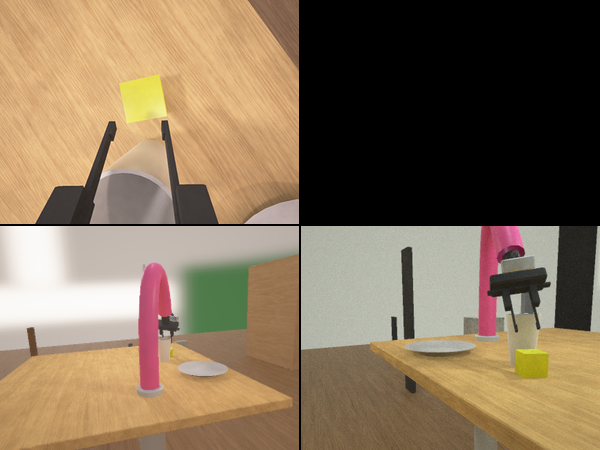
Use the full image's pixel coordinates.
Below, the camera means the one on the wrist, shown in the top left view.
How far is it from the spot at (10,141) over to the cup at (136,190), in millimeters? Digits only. 244
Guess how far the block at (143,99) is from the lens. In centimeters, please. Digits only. 15.2
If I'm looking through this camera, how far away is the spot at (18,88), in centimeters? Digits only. 22.9
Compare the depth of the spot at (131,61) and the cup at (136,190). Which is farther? spot at (131,61)
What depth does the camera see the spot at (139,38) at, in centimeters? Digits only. 19.5
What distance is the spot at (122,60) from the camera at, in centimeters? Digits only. 20.1
